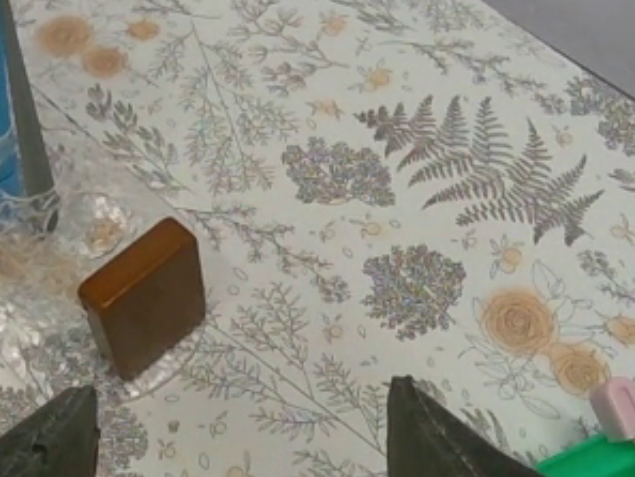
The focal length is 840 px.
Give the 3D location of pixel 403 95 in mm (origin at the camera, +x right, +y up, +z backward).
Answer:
(55, 92, -561)

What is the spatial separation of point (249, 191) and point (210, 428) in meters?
0.153

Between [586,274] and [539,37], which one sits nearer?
[586,274]

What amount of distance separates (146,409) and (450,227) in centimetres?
20.5

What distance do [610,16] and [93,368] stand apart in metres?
0.400

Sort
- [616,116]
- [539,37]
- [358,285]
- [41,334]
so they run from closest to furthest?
[41,334]
[358,285]
[616,116]
[539,37]

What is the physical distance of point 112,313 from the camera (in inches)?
14.88

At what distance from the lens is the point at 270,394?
0.436 m

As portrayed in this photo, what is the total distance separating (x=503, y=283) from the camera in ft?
1.580

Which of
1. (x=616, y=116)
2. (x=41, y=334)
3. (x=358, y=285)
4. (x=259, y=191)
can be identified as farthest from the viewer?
(x=616, y=116)

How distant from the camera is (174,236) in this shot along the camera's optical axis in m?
0.389

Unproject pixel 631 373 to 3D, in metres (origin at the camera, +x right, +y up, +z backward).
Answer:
(0.166, -0.072, -0.454)

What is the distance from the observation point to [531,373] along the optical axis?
1.479ft

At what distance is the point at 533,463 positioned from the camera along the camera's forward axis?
1.386 ft

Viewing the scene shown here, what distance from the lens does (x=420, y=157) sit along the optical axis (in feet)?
1.743

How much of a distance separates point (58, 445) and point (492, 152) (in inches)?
17.80

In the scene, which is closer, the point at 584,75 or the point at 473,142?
the point at 473,142

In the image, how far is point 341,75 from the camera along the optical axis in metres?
0.568

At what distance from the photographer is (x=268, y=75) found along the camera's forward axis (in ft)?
1.856

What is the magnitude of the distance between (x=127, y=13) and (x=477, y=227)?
289mm

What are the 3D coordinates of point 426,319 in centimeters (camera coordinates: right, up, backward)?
(5.9, -4.5, -46.6)

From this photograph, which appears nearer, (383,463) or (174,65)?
(383,463)

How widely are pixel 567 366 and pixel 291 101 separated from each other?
0.239 m
